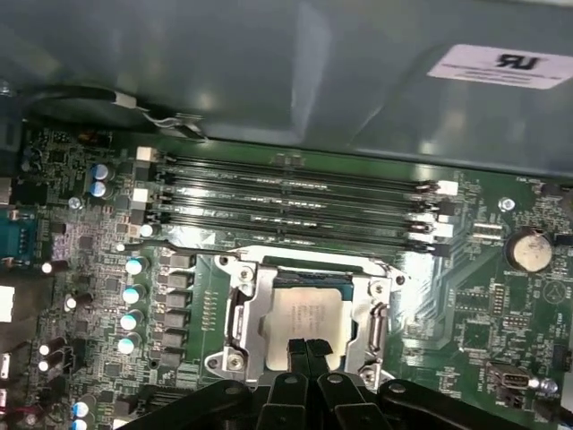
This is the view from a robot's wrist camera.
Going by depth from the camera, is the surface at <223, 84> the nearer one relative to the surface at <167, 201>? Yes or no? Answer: yes
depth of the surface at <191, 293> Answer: about 18.9 cm
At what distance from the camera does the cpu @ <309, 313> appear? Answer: about 18.1 cm
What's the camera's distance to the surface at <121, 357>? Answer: about 19.0 cm
